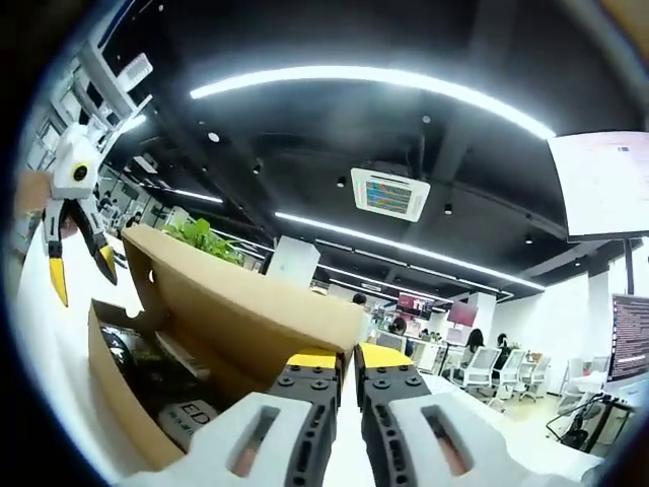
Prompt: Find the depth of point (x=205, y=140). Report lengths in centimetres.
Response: 272.6

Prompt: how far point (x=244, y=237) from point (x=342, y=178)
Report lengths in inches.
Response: 135.5

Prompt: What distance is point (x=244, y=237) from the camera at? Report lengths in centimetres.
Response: 513.6

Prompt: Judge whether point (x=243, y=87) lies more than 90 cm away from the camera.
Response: Yes.

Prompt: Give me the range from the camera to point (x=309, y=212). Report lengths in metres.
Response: 4.046

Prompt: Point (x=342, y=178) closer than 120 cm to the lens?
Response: No.

